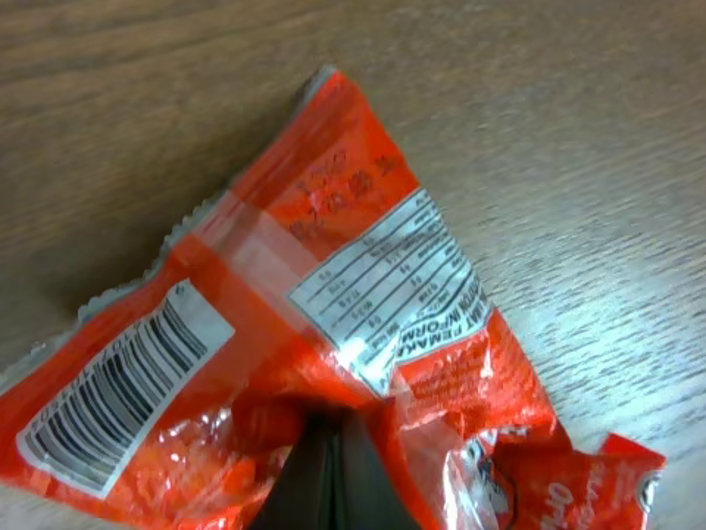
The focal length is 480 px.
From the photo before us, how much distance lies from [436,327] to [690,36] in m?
0.115

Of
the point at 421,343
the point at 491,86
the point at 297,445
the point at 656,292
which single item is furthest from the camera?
the point at 656,292

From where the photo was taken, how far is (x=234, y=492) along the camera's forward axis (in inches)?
3.68

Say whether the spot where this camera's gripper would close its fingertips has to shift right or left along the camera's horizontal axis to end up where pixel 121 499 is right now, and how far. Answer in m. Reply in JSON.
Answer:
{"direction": "left", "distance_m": 0.041}

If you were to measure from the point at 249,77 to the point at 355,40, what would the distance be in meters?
0.027

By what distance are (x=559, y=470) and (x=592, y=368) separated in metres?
0.039

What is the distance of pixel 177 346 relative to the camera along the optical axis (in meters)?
0.090

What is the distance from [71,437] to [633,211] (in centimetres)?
15.3

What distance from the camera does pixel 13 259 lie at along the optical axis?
0.107 m

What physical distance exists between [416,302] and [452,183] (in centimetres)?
4.4

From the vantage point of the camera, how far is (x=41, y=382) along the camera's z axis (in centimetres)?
9.2

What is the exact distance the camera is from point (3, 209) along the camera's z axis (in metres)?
0.105

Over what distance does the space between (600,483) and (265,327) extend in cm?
9.2

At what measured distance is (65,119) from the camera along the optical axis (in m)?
0.105

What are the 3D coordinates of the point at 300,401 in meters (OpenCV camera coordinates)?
(-0.010, 0.026, 0.092)

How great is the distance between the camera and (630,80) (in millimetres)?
134

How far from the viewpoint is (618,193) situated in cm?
13.9

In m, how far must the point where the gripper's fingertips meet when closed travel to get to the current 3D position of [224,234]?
0.046

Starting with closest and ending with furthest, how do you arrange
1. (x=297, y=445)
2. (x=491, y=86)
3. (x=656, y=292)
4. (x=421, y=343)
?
(x=297, y=445) → (x=421, y=343) → (x=491, y=86) → (x=656, y=292)

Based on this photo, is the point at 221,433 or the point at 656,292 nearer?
the point at 221,433

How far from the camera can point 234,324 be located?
9.0 cm

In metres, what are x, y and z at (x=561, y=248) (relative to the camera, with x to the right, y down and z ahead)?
(0.059, -0.005, 0.138)

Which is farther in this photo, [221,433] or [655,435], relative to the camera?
[655,435]

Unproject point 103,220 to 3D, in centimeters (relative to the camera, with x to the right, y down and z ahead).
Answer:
(-5.9, -1.1, 11.0)

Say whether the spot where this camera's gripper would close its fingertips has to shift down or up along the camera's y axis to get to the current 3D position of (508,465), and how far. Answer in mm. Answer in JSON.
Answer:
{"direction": "down", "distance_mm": 18}

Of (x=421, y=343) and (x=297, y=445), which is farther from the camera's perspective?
(x=421, y=343)

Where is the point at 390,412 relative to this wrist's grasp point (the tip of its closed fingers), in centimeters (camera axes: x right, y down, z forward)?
(1.1, -0.4, 0.1)
